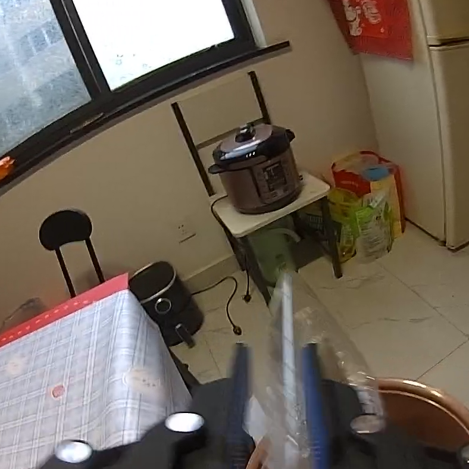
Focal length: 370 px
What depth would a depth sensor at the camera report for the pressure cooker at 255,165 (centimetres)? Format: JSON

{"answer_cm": 113.1}

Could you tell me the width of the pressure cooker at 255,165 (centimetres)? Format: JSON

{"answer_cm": 26.4}

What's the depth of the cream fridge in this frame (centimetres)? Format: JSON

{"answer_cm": 105.7}

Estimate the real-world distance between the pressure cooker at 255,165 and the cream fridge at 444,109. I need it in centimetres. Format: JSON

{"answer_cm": 66.4}

